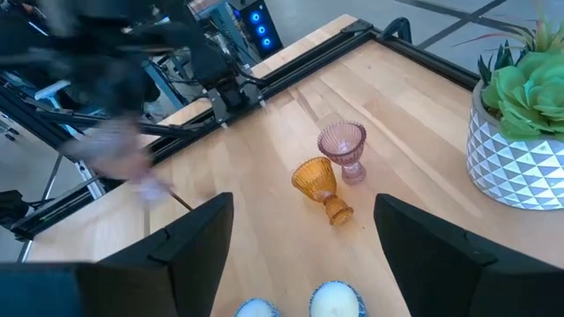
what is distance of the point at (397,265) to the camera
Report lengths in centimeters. Approx. 8.9 cm
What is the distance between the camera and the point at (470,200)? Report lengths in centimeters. Approx. 36.8 cm
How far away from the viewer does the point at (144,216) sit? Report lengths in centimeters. Approx. 36.8 cm
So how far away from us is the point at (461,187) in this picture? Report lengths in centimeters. Approx. 38.3 cm
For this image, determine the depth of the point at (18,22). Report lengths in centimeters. Approx. 21.2 cm
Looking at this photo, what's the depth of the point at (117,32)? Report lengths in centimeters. Approx. 27.0 cm
